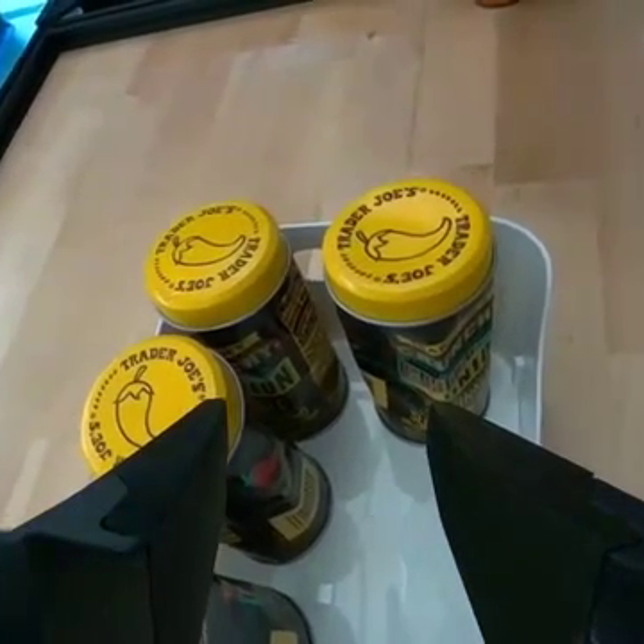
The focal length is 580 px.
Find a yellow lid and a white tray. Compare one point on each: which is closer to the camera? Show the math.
Yellow lid: at (408, 240), depth ≈ 16.6 cm
White tray: at (372, 584), depth ≈ 22.3 cm
Comparison: 16.6 < 22.3
Closer to the camera: yellow lid
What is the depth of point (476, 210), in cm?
16.4
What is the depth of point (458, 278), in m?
0.15
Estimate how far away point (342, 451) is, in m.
0.25
